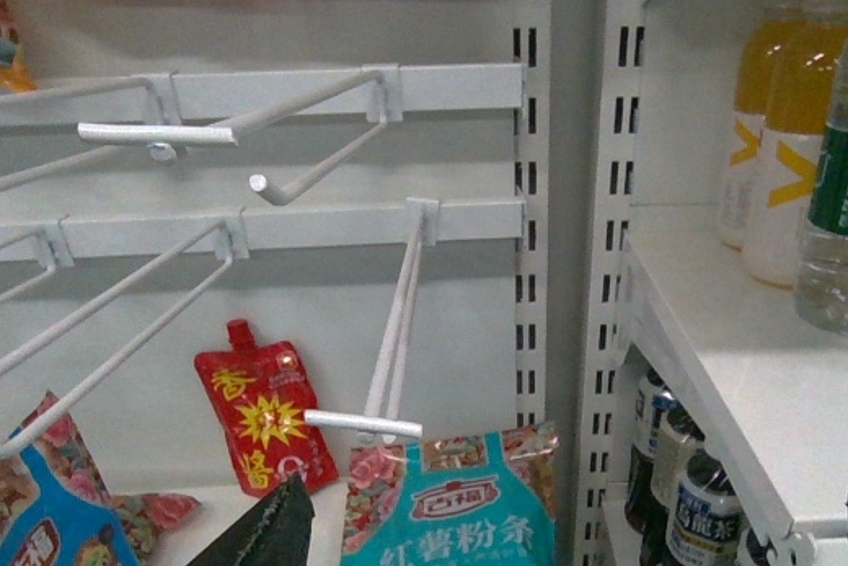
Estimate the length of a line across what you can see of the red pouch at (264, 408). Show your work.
Actual size ≈ 8.8 cm
Edge pixels: (221, 425), (313, 391)
Apparent size = sqrt((313 - 221)^2 + (425 - 391)^2) = 98 px
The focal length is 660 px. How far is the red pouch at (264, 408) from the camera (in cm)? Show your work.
Distance = focal length * actual size / apparent size = 660 * 8.8 / 98 = 59.3 cm
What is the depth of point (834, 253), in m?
0.372
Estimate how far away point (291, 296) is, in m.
0.549
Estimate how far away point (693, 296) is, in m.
0.440
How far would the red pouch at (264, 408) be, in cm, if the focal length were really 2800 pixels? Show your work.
Distance = focal length * actual size / apparent size = 2800 * 8.8 / 98 = 251.4 cm
